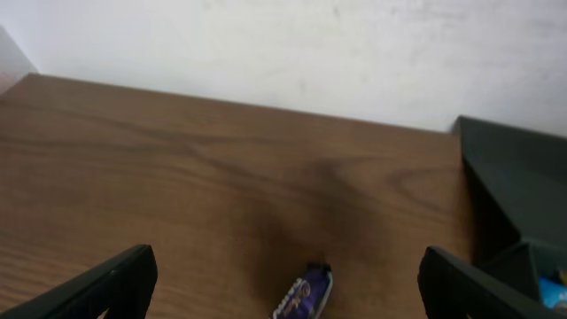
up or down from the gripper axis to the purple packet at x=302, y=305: down
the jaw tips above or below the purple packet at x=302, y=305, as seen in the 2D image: above
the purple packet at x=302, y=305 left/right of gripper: right
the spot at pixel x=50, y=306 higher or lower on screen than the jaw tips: lower
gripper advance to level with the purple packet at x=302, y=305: 9.5 cm
